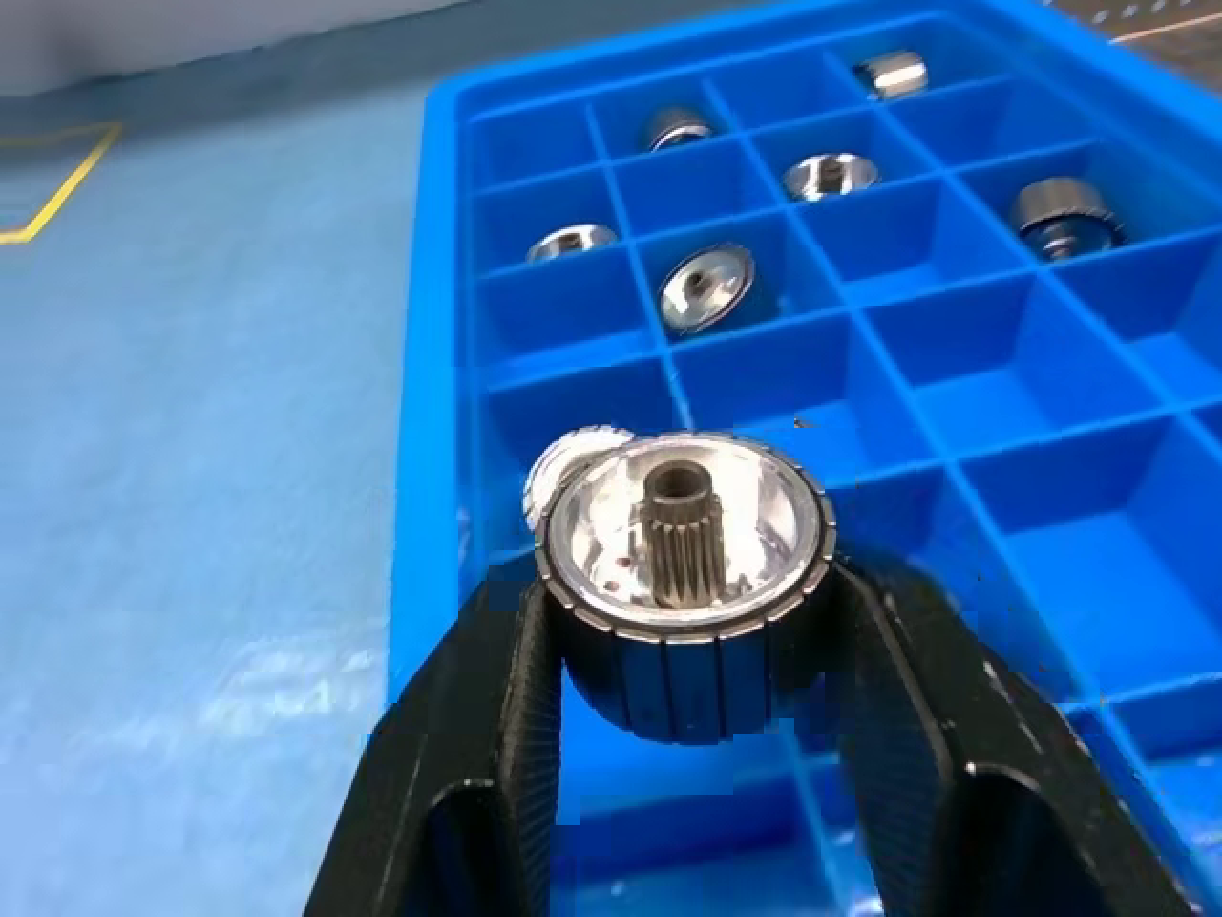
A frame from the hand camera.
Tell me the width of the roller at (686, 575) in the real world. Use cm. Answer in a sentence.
The roller at (686, 575) is approximately 3.3 centimeters in width.

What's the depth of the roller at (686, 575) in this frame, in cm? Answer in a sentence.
Along the camera's viewing axis, the roller at (686, 575) is 8.8 centimeters out.

